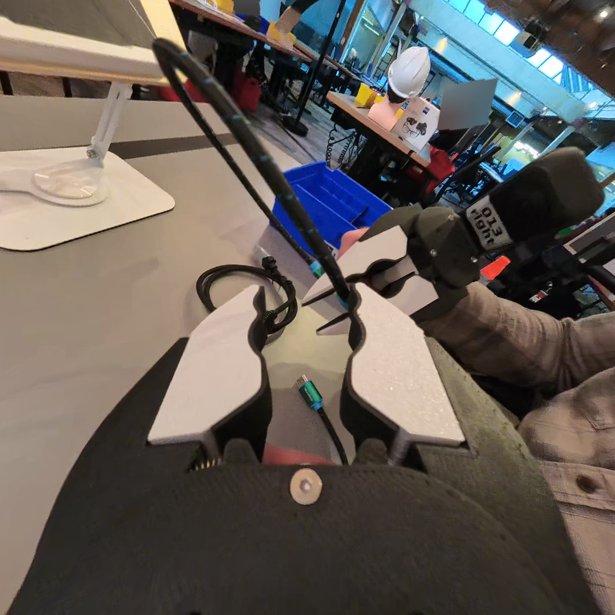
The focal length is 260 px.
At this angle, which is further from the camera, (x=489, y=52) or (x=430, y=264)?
(x=489, y=52)

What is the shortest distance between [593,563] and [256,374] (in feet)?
0.992

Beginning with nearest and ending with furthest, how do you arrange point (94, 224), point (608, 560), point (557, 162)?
point (557, 162)
point (608, 560)
point (94, 224)

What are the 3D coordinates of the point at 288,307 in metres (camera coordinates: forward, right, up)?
(0.375, -0.027, 0.000)

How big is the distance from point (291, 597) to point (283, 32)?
13.622ft

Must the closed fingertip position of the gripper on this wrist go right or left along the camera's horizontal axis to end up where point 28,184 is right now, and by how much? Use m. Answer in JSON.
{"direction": "left", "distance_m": 0.340}

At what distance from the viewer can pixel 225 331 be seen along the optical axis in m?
0.094

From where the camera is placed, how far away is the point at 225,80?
281.6 cm

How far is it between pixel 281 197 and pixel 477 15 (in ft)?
25.702

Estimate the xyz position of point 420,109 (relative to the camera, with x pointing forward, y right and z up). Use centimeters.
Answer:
(169.0, 74.0, 129.6)

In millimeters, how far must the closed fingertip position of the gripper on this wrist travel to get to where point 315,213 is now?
341

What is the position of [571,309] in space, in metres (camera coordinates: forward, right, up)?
(2.131, 2.184, -0.015)

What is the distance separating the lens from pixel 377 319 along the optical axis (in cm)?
10.0

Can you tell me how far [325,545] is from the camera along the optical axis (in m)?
0.042

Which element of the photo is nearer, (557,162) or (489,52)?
(557,162)

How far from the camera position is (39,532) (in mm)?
167

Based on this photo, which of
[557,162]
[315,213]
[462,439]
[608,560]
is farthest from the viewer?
[315,213]

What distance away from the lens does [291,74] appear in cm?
361.9

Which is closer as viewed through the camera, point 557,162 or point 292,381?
point 557,162

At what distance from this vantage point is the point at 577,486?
0.732 ft

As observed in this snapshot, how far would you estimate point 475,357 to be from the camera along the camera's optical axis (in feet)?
1.250

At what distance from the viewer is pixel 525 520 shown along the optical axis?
0.048 meters

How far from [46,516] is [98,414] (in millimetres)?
66

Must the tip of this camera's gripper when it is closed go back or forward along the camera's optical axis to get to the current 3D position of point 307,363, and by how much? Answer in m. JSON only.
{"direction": "forward", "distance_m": 0.201}

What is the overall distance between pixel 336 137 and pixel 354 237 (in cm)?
489.0

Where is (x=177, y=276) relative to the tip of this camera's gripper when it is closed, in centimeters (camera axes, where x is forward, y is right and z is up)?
(19.6, -17.1, 3.0)

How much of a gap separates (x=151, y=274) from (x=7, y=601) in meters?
0.273
